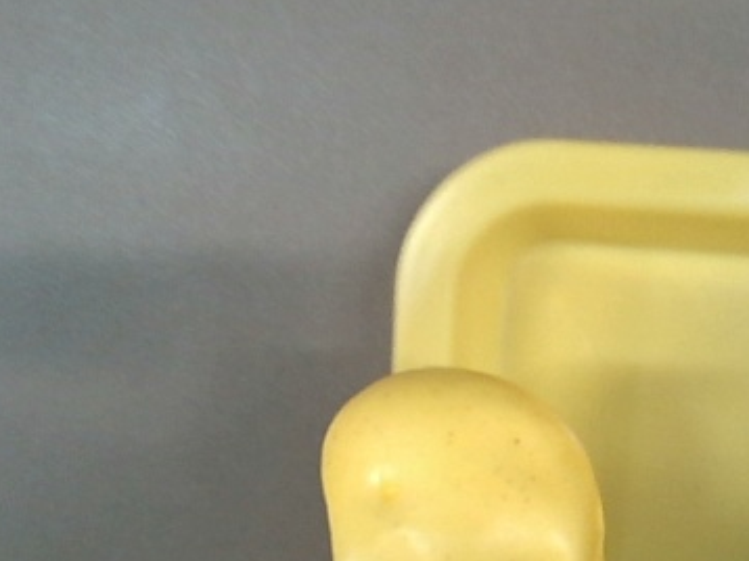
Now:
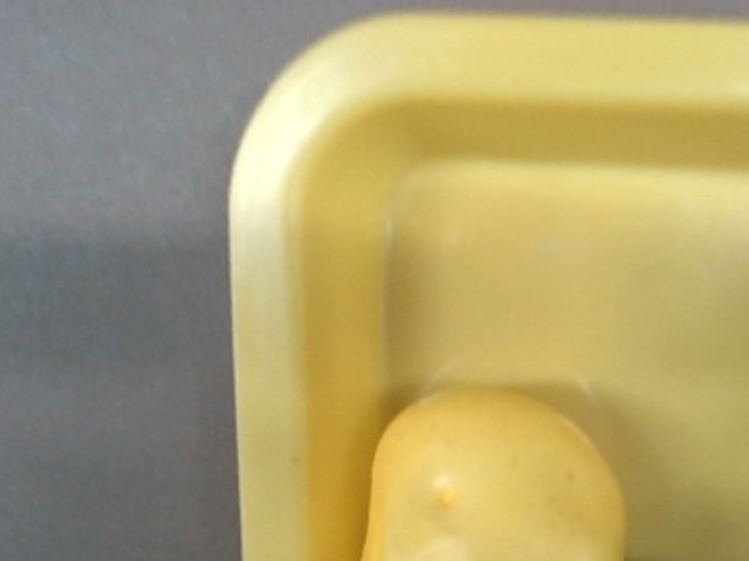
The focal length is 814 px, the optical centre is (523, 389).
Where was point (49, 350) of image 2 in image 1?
[219, 387]
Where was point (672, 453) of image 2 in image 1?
[732, 483]
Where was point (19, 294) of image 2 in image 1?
[198, 341]
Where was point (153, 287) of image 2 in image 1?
[309, 338]
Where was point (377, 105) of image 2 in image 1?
[509, 205]
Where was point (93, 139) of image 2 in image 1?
[267, 218]
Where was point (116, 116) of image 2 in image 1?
[287, 201]
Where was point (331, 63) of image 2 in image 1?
[478, 174]
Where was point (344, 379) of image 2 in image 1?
hidden
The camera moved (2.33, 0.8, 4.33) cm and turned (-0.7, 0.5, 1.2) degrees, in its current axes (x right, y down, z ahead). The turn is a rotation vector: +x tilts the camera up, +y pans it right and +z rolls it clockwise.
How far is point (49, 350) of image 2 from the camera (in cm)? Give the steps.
In image 1: (219, 387)
Lens distortion: small
Corrected for the turn = (219, 387) rotated by (0.7, -0.5, -1.2) degrees = (211, 383)
Shift in x = 211 − 49 = 162 px
Pixels from centre = 211 − 523 = -312 px
Depth = (focal length × move right − pixels from centre × move ahead) / shift = (814 × 2.33 − (-312) × 4.33) / 162 = (1896.62 − (-1350.96)) / 162 = 3247.58 / 162 = 20.0 cm
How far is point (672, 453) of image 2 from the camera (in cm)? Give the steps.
In image 1: (732, 483)
Lens distortion: small
Corrected for the turn = (732, 483) rotated by (0.7, -0.5, -1.2) degrees = (726, 468)
Shift in x = 726 − 672 = 54 px
Pixels from centre = 726 − 523 = 203 px
Depth = (focal length × move right − pixels from centre × move ahead) / shift = (814 × 2.33 − 203 × 4.33) / 54 = (1896.62 − 878.99) / 54 = 1017.63 / 54 = 18.8 cm
